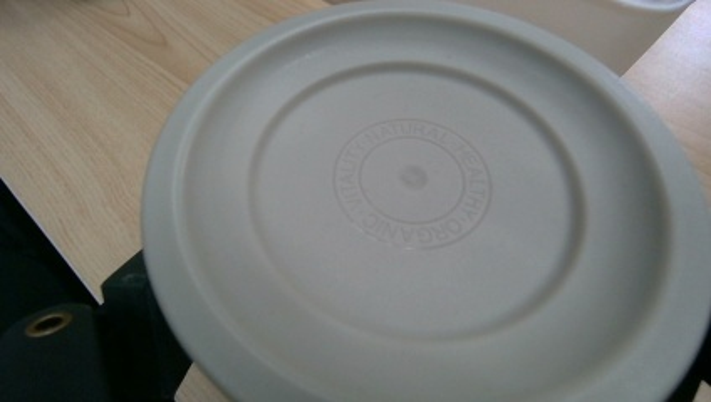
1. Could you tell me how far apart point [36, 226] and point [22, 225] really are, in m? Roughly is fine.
about 0.04 m
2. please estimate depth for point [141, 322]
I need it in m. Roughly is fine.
about 0.06 m
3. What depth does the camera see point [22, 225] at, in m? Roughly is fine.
about 0.17 m
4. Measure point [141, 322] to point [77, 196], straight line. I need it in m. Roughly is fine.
about 0.12 m
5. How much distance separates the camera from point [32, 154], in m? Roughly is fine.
about 0.16 m
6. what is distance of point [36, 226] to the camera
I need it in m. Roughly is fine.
about 0.15 m
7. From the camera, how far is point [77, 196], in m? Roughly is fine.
about 0.15 m
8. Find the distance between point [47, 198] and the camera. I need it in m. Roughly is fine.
about 0.15 m
